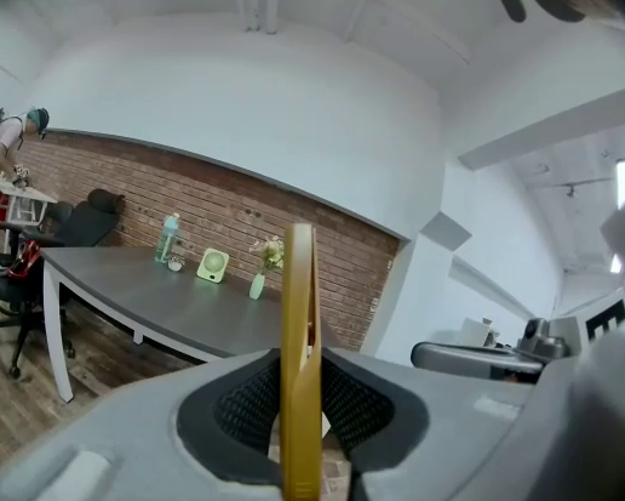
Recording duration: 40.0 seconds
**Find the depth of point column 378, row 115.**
1222 mm

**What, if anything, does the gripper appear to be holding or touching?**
The gripper appears to be holding an upright, flat, golden-yellow object seen edge-on.

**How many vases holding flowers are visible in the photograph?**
There is one vase holding flowers.

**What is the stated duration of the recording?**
40.0 seconds

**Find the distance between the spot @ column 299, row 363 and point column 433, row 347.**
122 mm

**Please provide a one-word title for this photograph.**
Workspace

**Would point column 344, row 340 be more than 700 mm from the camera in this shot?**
yes

